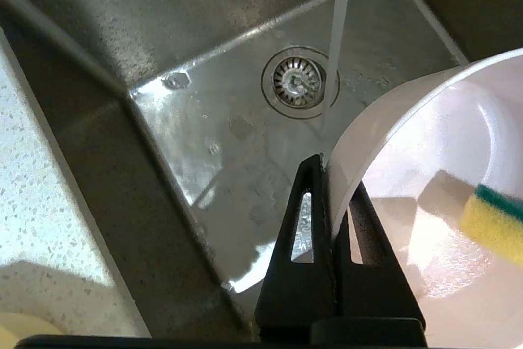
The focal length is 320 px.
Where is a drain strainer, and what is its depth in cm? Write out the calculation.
Location: (294, 72)
Endpoints: (261, 79), (324, 85)
Apparent size = √((324 - 261)² + (85 - 79)²) = 63 px
Actual size ≈ 9.6 cm
Depth = focal length · actual size / apparent size = 320 · 9.6 / 63 = 48.8 cm
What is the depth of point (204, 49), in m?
0.475
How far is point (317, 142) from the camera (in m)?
0.465
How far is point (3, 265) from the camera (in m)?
0.208
